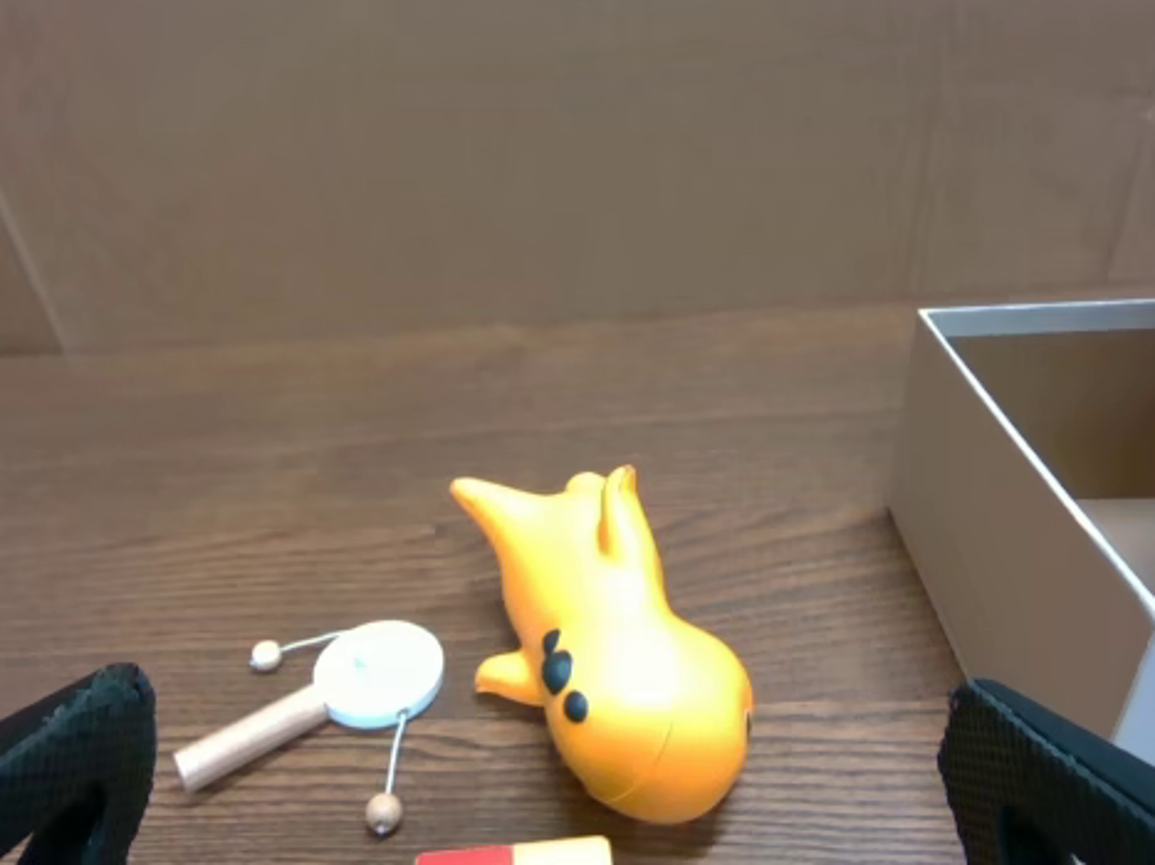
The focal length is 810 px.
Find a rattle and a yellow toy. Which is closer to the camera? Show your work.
Rattle: at (382, 663), depth ~ 31.3 cm
Yellow toy: at (634, 678), depth ~ 23.6 cm
Compare the depths: 23.6 < 31.3
Answer: yellow toy
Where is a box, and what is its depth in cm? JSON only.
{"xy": [1035, 384], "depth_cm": 34.4}
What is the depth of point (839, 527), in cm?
37.9
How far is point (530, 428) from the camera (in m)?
0.481
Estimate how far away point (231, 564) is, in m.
0.392
